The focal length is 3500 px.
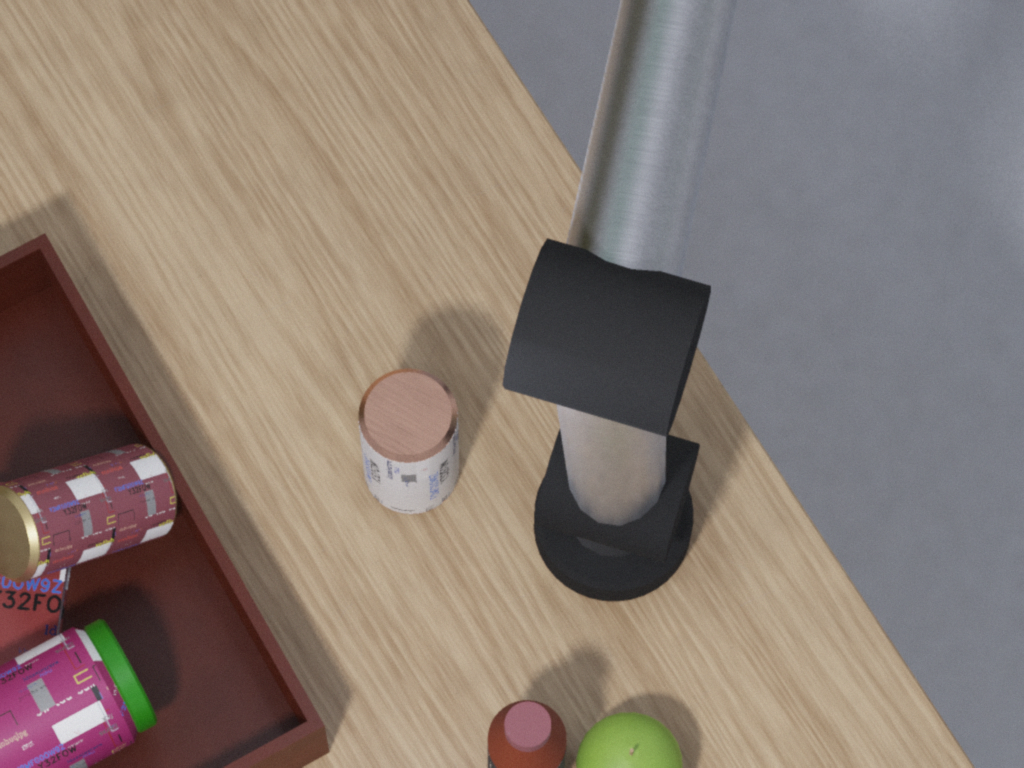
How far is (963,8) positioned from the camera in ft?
10.863

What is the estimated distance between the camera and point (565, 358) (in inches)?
71.21

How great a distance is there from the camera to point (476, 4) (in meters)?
3.309

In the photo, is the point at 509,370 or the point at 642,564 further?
the point at 642,564

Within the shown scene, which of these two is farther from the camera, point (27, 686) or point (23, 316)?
point (23, 316)

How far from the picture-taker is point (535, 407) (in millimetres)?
2445

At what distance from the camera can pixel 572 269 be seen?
1818mm

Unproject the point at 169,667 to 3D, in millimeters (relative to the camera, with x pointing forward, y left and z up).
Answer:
(2378, 233, -193)

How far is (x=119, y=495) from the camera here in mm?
2312

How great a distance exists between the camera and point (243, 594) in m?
2.320

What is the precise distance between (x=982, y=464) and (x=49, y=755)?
1.164 meters

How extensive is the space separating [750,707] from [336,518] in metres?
0.313

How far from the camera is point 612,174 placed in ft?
6.110

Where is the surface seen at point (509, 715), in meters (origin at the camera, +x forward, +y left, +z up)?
(2.243, 0.002, -0.213)

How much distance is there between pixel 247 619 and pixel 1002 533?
3.321ft

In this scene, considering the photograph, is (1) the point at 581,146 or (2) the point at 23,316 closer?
(2) the point at 23,316

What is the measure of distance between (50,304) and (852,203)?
3.329 ft

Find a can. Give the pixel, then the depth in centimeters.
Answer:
[409, 440], 230.8 centimeters
